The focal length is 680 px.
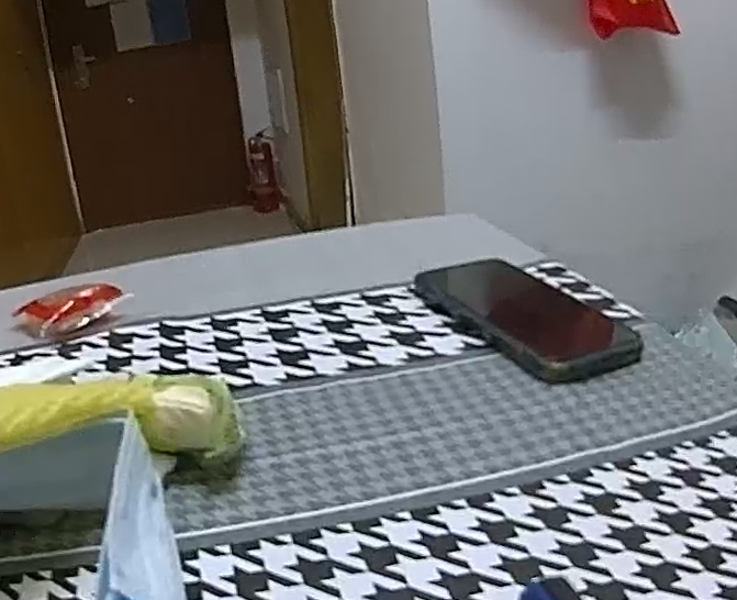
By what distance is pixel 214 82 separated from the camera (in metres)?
3.722

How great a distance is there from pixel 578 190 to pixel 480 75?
1.194 feet

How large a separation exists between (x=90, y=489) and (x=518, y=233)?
1389mm

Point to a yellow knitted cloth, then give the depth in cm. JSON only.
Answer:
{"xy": [3, 431], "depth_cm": 20.8}

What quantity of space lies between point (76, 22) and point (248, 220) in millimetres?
1550

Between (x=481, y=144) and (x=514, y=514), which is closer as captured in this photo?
(x=514, y=514)

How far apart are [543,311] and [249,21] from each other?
370.1cm

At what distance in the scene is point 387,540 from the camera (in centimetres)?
24.9

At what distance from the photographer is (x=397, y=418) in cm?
33.1

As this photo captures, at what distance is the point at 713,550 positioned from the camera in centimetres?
22.9

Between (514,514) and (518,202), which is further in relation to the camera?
(518,202)

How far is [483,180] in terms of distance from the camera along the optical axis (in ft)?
4.819

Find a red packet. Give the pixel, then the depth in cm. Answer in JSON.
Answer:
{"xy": [69, 303], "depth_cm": 44.7}

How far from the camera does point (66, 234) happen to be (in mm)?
3359

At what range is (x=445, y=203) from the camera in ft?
4.821

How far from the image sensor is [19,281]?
92.34 inches

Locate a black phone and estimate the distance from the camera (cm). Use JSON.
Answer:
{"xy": [529, 321], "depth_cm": 40.3}

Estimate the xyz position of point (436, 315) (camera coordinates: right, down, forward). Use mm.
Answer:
(45, 10, 446)

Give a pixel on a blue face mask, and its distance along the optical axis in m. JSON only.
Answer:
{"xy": [141, 551], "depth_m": 0.201}

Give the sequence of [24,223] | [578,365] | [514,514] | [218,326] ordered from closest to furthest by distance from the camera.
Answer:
[514,514], [578,365], [218,326], [24,223]

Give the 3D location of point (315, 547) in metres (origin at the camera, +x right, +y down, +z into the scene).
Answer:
(-0.018, 0.095, 0.246)
